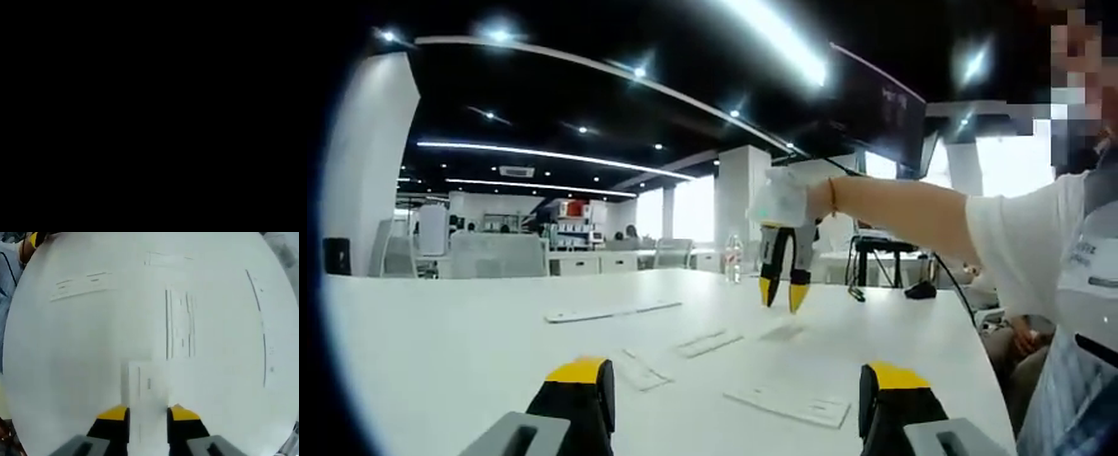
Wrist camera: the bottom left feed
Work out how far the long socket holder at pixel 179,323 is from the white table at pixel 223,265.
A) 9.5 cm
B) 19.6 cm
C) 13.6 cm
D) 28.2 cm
B
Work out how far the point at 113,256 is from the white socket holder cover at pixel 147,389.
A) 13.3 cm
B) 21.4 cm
B
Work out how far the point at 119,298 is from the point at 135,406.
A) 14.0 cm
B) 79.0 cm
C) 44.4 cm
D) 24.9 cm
A
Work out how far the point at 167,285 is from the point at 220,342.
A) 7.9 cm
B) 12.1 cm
B
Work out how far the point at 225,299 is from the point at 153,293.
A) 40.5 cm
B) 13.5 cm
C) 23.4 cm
B
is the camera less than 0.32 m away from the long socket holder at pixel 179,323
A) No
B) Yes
B
